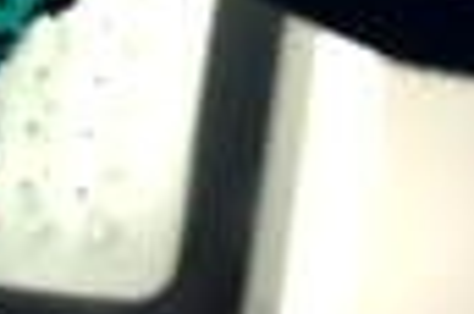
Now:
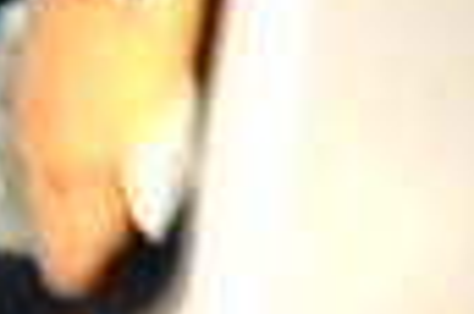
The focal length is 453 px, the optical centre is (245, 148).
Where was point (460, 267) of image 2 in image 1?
out of view
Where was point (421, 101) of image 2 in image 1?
[462, 132]
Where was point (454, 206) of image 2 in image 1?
out of view
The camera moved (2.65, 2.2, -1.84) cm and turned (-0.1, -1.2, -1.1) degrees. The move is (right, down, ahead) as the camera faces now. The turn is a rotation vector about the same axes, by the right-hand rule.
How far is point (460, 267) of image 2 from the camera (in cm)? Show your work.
In image 1: out of view, so can't triangulate
Depth: about 27.9 cm
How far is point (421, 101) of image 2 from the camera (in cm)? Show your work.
In image 1: (462, 132)
Lens distortion: too large to triangulate
Depth: about 27.4 cm
